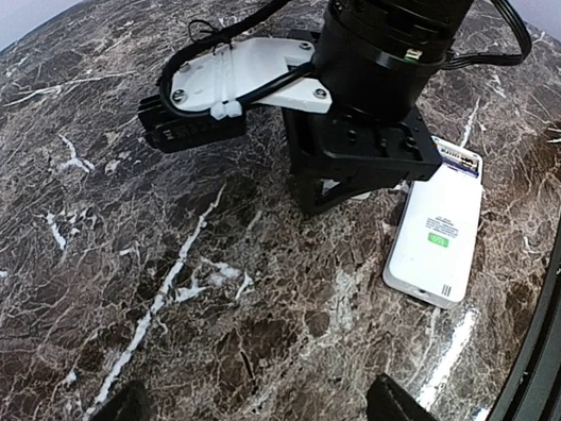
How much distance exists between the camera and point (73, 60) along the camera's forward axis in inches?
14.45

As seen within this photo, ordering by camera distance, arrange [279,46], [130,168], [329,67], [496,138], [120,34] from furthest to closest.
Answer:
[120,34] > [496,138] > [130,168] > [279,46] > [329,67]

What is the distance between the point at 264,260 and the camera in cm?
23.5

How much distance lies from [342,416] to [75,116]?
340 mm

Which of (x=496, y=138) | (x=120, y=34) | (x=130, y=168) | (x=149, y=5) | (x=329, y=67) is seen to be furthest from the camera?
(x=149, y=5)

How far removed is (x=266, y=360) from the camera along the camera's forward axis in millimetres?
200

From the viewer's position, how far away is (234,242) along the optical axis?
24.2 centimetres

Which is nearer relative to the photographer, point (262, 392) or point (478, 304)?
point (262, 392)

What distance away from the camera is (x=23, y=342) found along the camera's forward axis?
194mm

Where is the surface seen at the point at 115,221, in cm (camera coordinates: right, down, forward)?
(-12.1, 0.8, 24.8)

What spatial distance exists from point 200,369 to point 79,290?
0.100 metres

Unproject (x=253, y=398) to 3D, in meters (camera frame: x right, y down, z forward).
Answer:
(-0.014, 0.106, 0.188)

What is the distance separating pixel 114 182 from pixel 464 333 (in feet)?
0.913

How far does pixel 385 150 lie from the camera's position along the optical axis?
0.161 meters

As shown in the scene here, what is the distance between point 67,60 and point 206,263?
1.097 ft

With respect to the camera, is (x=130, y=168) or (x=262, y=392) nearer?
(x=262, y=392)

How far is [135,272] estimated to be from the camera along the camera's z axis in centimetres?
22.8

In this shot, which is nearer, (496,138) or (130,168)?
(130,168)

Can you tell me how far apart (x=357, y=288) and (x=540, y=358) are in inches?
5.74

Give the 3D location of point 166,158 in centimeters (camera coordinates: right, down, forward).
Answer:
(-9.1, -4.1, 28.1)

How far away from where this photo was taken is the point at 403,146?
16.7 centimetres

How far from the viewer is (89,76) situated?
34.6cm

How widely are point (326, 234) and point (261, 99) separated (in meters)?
0.117
